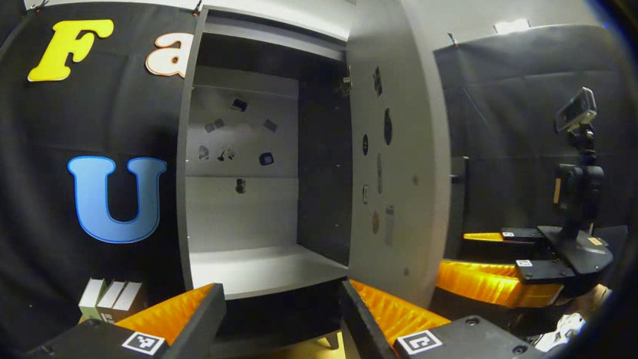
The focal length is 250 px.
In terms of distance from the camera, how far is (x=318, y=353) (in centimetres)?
53.7

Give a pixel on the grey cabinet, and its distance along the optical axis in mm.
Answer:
(261,271), 516 mm

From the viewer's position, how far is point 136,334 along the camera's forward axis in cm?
6.5

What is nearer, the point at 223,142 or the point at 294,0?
the point at 223,142

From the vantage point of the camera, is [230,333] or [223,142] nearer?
[230,333]

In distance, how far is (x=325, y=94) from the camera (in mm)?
651

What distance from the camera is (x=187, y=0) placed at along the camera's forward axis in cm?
73.1

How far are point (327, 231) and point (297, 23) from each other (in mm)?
608

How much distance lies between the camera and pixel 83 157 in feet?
1.57

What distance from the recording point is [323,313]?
0.60 metres

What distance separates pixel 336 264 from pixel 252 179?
365 millimetres

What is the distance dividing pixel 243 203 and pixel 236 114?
0.30m

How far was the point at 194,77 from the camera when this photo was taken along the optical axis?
0.60 metres

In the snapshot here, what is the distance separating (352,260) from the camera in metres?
0.52

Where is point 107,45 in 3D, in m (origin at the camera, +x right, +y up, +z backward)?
(-0.719, 0.542, -0.482)

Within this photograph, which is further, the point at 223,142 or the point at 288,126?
the point at 288,126

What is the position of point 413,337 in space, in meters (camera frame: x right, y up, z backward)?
(0.043, -0.075, -0.078)

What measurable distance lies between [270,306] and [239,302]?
0.10 m
